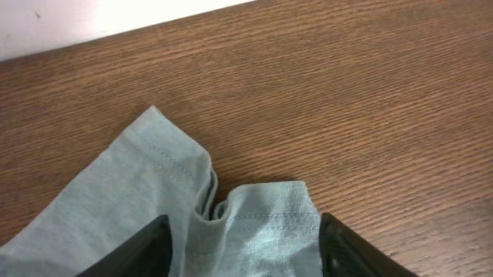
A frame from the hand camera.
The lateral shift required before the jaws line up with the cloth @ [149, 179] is 5 centimeters left.
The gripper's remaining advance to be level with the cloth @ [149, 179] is 3 centimeters.
